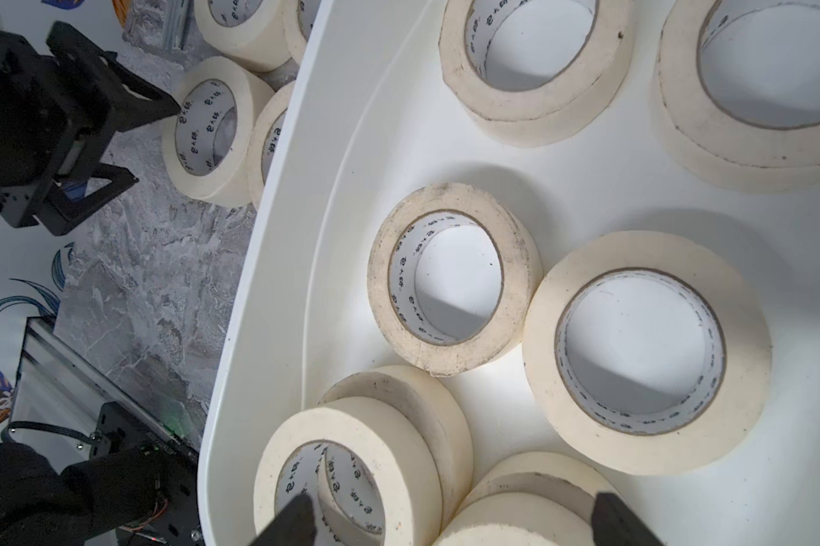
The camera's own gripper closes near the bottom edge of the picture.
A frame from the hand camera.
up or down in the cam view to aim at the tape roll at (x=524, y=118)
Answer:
up
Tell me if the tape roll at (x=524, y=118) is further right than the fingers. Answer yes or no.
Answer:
yes
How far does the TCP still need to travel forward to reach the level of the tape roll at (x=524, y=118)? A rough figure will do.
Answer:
19 cm
